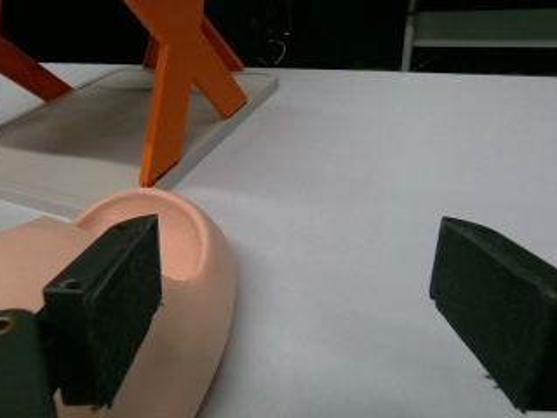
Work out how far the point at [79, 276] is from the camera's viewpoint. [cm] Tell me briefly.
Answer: The point at [79, 276] sits about 6.7 centimetres away.
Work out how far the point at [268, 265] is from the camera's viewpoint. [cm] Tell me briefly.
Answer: The point at [268, 265] sits about 20.2 centimetres away.
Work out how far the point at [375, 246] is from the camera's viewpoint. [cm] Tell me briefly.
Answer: The point at [375, 246] sits about 20.6 centimetres away.
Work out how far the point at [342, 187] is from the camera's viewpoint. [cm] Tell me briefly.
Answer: The point at [342, 187] sits about 25.2 centimetres away.
